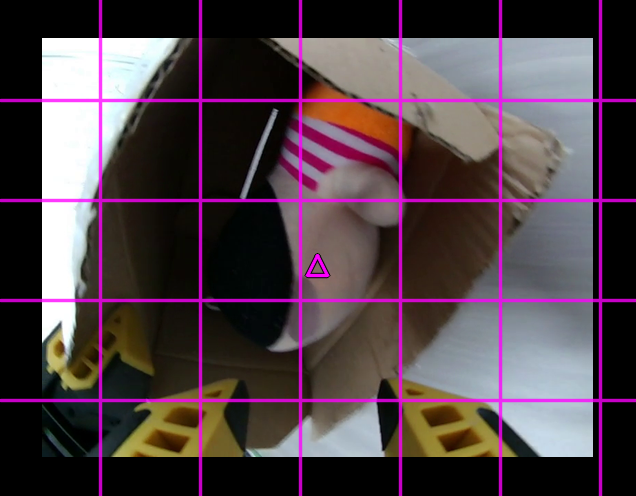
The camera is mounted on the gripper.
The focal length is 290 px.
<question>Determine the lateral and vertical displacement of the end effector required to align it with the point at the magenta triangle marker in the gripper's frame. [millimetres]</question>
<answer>Left 1 millimetre and up 17 millimetres</answer>
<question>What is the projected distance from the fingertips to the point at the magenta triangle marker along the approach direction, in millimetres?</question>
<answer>57 millimetres</answer>
